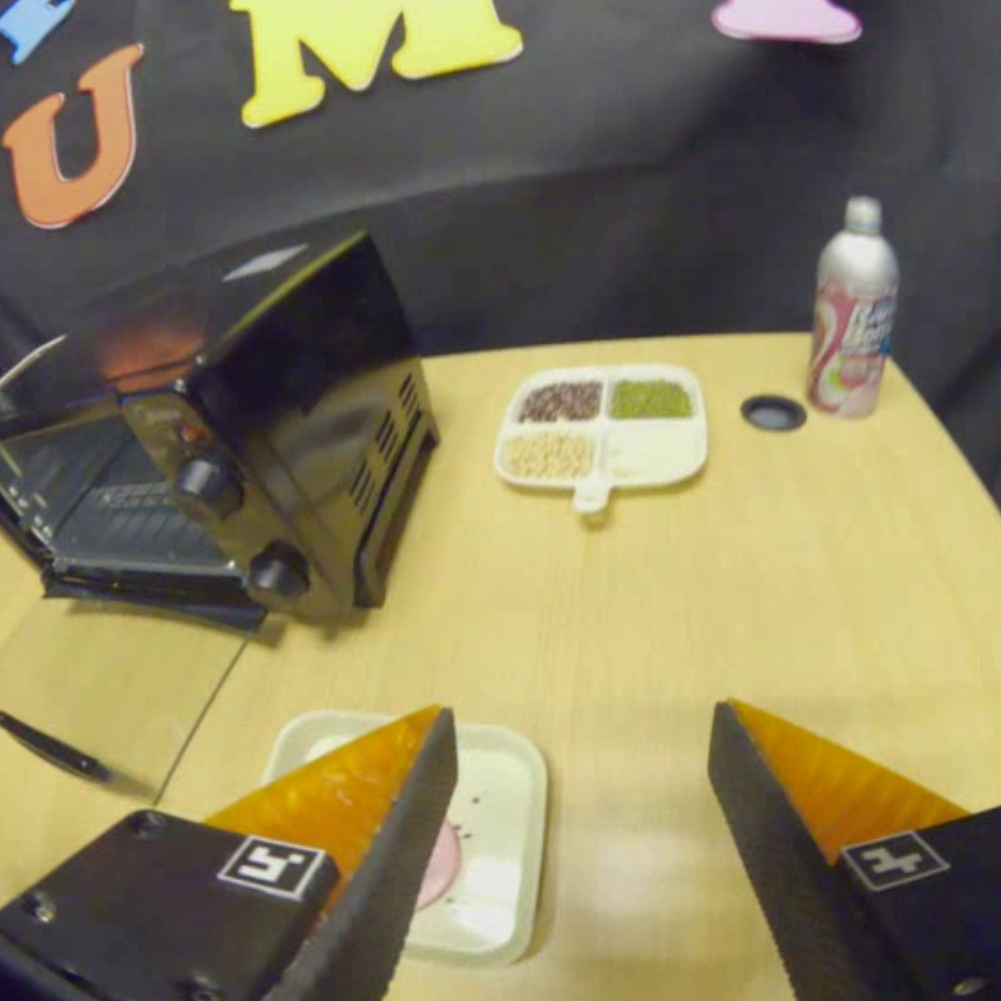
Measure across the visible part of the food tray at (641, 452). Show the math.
Real size ≈ 16.1 cm
Edges: (497, 444), (707, 433)
Size in the image = √((707 − 497)² + (444 − 433)²) = 210 px
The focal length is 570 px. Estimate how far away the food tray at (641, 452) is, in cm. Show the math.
Distance = focal length × real size ÷ size in the image = 570 × 16.1 ÷ 210 = 43.7 cm
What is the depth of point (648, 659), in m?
0.292
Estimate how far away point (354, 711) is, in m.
0.289
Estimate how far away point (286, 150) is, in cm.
48.3
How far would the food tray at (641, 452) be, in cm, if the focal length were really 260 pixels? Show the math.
Distance = focal length × real size ÷ size in the image = 260 × 16.1 ÷ 210 = 19.9 cm
